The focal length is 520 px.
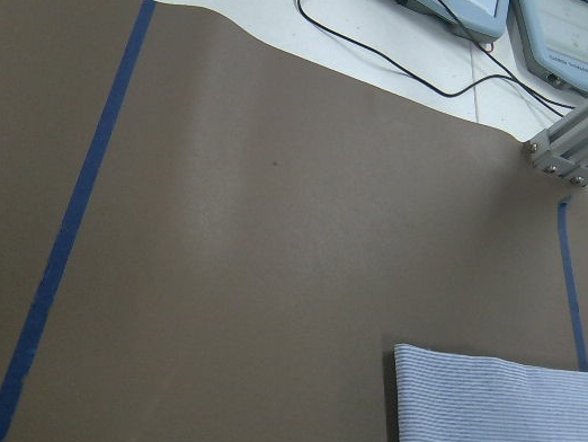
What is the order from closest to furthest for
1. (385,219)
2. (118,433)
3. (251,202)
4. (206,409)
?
(118,433), (206,409), (251,202), (385,219)

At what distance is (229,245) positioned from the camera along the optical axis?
345 mm

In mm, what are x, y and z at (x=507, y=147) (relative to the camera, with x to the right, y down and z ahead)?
(201, -69, 502)

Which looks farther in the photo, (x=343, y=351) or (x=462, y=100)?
(x=462, y=100)

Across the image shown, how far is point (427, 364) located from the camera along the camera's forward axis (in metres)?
0.358

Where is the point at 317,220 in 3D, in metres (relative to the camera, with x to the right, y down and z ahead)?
(0.017, 0.000, 0.382)

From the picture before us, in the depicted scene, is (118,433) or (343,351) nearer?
(118,433)

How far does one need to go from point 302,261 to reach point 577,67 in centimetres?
63.0

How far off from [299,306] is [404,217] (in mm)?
126

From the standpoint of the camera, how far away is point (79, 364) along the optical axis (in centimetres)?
27.7

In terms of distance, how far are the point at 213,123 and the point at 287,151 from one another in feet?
0.194

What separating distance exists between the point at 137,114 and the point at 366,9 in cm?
43.9

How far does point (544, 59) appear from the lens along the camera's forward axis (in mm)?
757

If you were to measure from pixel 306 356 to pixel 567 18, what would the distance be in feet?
2.503

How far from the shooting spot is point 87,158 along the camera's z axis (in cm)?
33.4

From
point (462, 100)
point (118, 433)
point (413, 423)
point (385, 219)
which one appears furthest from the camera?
point (462, 100)

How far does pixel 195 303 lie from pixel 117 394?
0.224 feet

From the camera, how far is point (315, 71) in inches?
17.79

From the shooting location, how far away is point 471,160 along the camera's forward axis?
0.476 metres

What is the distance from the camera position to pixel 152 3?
41.5cm

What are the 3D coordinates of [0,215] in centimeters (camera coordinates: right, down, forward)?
(-16.8, -0.3, 29.7)

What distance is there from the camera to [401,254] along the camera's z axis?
398 mm

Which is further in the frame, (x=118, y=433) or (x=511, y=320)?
(x=511, y=320)
